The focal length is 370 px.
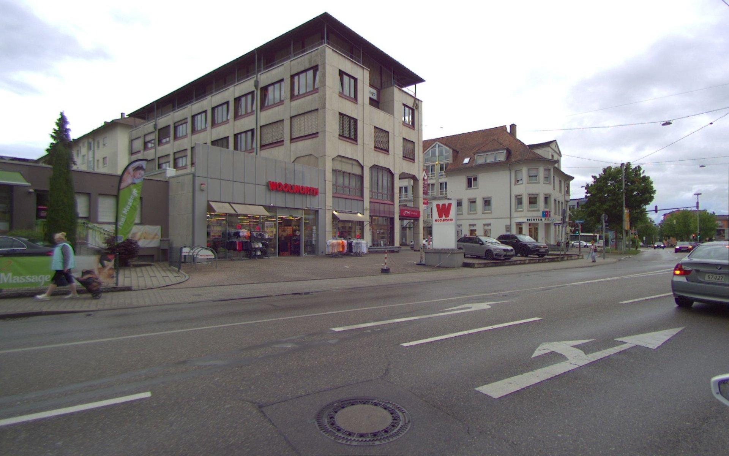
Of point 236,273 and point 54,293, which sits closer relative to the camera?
point 54,293

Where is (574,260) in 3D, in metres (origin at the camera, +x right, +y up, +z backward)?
(13.55, -1.88, -24.41)

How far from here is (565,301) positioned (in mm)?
8127

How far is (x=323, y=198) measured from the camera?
1006 inches

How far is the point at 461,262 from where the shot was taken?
67.8 feet

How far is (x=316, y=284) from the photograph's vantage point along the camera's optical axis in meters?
12.3

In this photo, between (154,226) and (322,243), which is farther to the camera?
(322,243)

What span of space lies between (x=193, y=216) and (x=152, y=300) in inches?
378

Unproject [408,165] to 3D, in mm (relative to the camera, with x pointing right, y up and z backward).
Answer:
(3831, 5836, -34545)

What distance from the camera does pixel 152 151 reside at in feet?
137

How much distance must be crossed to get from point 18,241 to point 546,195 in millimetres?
50389

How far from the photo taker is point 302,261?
19339mm

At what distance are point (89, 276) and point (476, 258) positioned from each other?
60.6ft

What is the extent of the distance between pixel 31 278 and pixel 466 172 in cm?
5047

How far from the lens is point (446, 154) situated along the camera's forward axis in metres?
56.9

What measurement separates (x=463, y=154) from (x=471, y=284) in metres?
46.7

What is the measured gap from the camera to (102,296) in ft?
32.3

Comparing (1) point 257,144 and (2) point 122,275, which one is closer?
(2) point 122,275

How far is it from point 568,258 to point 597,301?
63.1 feet

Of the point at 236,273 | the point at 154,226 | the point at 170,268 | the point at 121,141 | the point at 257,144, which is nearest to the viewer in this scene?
the point at 236,273

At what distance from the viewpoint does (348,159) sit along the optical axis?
28.0 meters

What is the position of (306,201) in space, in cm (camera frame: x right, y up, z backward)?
(-396, 185, -2444)

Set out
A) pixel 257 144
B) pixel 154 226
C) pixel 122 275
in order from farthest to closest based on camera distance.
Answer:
pixel 257 144, pixel 154 226, pixel 122 275
